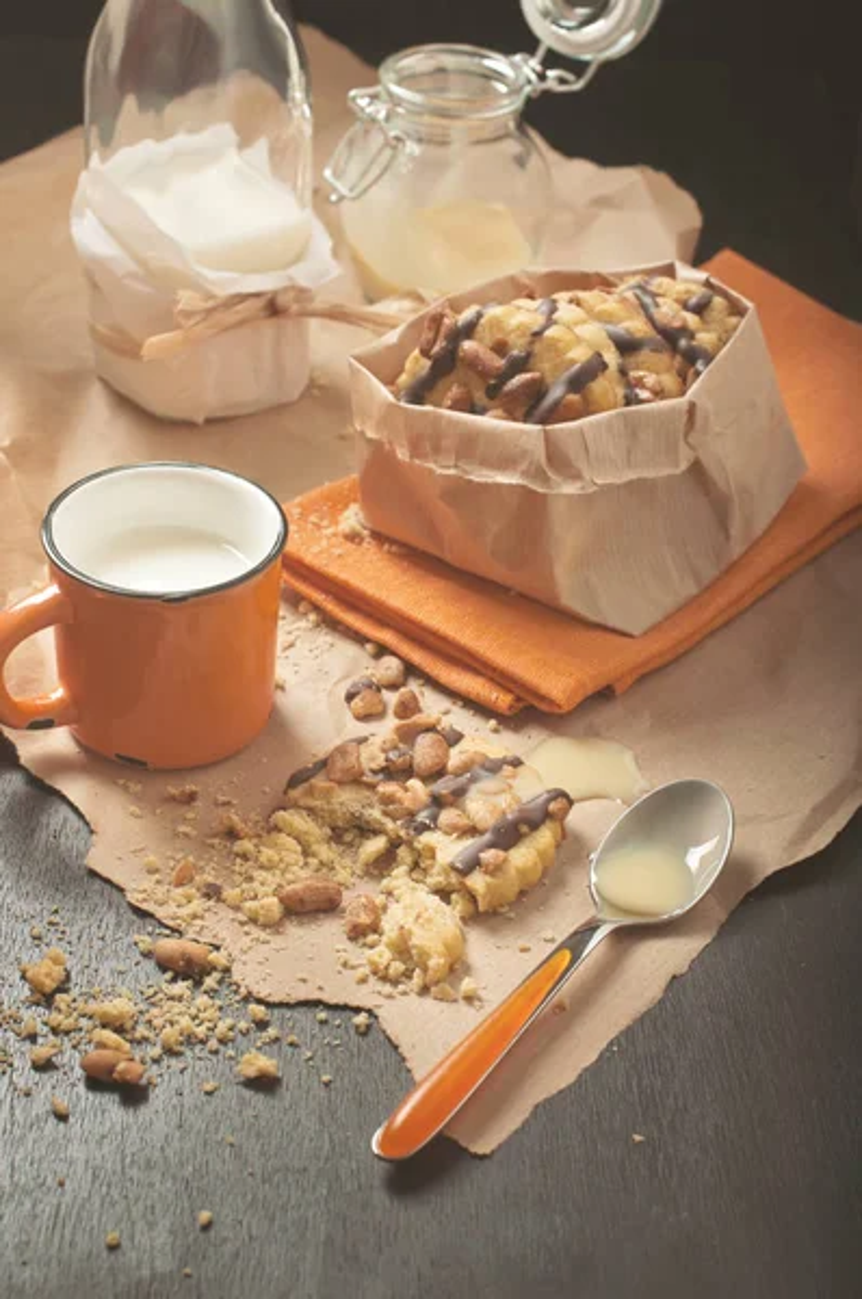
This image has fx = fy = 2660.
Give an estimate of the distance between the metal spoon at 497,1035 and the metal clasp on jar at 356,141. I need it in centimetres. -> 38.7 cm
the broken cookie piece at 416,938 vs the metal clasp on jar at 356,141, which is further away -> The metal clasp on jar
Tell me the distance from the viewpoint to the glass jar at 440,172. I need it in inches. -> 34.5 in
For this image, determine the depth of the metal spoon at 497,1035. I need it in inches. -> 24.0 in
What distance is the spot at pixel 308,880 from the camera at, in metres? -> 0.655 m
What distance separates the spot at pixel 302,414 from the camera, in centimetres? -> 85.2 cm
